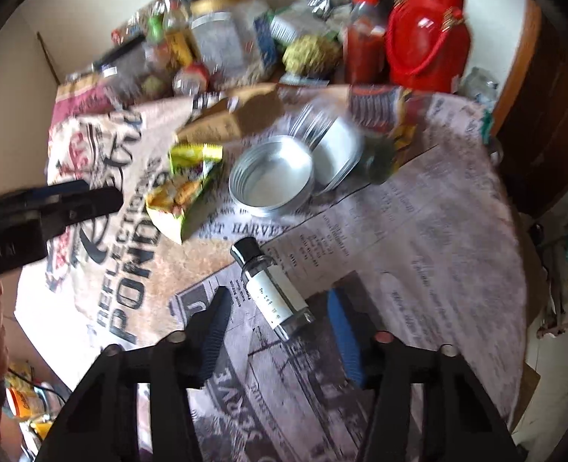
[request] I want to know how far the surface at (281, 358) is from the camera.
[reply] 14.5 centimeters
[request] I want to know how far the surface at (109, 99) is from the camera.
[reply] 23.5 centimeters
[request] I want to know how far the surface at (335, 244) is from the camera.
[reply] 17.5 centimeters
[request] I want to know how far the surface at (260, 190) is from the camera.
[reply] 20.3 centimeters
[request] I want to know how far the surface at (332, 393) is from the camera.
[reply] 12.8 centimeters
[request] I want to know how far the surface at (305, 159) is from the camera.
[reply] 18.0 centimeters
